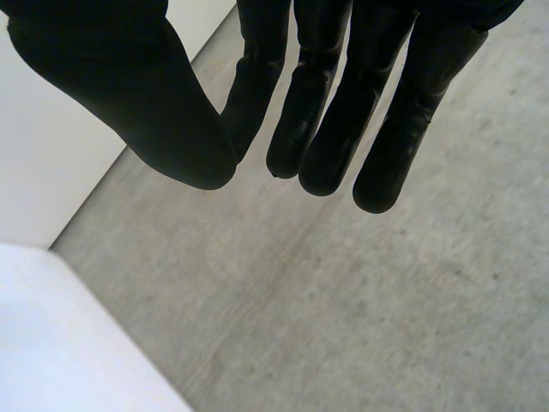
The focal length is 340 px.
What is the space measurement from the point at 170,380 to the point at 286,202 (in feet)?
1.593

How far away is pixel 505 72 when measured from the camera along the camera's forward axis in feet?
2.399

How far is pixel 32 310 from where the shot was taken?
0.670 metres

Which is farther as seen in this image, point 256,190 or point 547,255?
point 256,190

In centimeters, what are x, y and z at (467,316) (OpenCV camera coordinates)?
(36.8, 21.2, 62.8)

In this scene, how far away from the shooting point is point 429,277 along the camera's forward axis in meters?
0.666

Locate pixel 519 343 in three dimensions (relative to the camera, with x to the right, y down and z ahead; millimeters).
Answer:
(440, 249, 594)

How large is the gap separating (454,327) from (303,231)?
349 millimetres

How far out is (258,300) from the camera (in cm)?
75.4

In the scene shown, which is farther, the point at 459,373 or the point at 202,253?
the point at 202,253

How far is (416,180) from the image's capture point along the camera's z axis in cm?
72.4

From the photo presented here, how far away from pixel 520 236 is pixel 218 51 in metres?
0.880

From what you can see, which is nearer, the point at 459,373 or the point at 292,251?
the point at 459,373

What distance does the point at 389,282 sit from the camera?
0.685 metres

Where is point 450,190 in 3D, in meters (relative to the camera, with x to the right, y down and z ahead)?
(0.373, -0.025, 0.698)

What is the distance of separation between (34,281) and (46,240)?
20.8 centimetres

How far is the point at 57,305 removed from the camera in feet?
2.432

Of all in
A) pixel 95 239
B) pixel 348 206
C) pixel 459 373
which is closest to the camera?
pixel 459 373

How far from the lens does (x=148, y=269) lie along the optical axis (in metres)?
0.860

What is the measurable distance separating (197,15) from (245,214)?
0.568 metres

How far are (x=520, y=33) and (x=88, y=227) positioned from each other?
118.2 cm

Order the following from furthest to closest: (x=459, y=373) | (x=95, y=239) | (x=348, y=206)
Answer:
(x=95, y=239)
(x=348, y=206)
(x=459, y=373)

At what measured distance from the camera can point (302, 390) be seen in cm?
67.7
